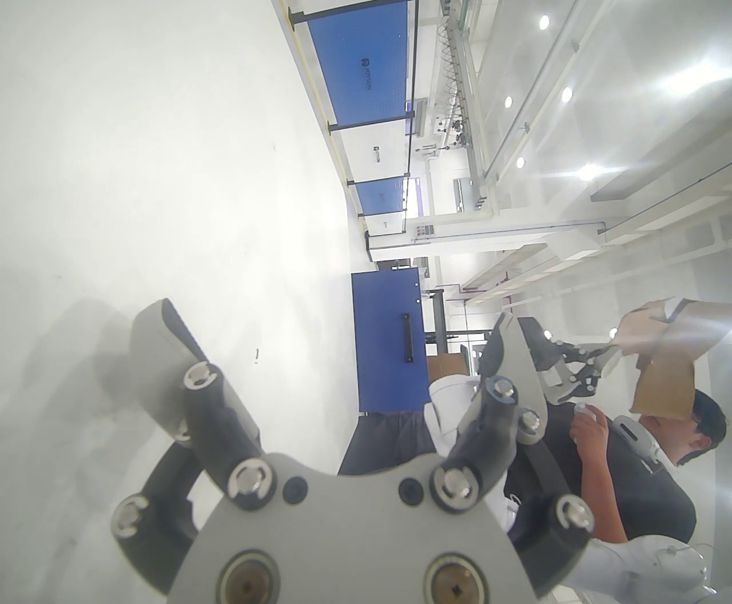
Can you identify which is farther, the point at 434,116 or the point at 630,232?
the point at 434,116

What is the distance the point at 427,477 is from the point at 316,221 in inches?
16.16

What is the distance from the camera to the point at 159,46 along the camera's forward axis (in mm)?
130

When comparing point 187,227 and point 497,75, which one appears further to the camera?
point 497,75

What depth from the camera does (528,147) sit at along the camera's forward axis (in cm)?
496.1

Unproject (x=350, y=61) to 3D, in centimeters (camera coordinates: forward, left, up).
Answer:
(268.6, 5.0, 245.1)

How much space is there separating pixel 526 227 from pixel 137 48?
643.2 cm

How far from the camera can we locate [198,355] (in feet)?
0.279

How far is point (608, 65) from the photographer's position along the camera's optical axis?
3.329 m

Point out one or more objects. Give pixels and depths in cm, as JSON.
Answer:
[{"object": "blue panels", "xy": [366, 68], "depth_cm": 275.9}]

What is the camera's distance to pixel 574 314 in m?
5.507

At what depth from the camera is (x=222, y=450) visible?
0.066 meters

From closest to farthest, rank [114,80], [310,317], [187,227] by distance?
[114,80] < [187,227] < [310,317]

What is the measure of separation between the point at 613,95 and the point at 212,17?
18.679 ft

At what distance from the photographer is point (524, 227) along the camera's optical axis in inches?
210.49

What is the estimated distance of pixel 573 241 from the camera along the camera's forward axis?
5063 millimetres

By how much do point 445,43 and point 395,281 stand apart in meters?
6.087

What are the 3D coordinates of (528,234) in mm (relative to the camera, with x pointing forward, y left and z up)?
(5368, -3457, 1335)
